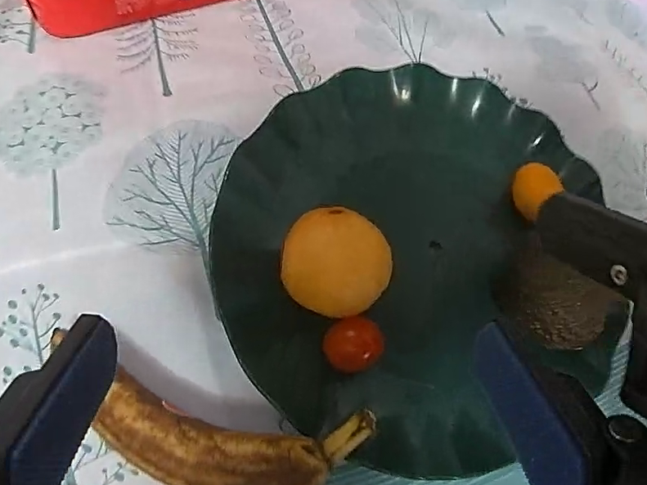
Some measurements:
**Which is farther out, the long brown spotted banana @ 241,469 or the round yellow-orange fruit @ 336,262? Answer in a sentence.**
Between the long brown spotted banana @ 241,469 and the round yellow-orange fruit @ 336,262, the greater distance from the camera belongs to the round yellow-orange fruit.

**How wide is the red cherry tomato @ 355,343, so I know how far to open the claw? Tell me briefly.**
The width of the red cherry tomato @ 355,343 is 2.8 centimeters.

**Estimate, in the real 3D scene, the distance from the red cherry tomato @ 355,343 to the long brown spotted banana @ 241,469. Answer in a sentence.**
The long brown spotted banana @ 241,469 lies at a distance from the red cherry tomato @ 355,343 of about 7.7 centimeters.

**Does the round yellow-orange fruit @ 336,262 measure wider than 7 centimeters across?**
no

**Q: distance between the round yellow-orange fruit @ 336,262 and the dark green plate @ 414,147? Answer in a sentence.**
Going straight from the round yellow-orange fruit @ 336,262 to the dark green plate @ 414,147 covers 11.3 centimeters.

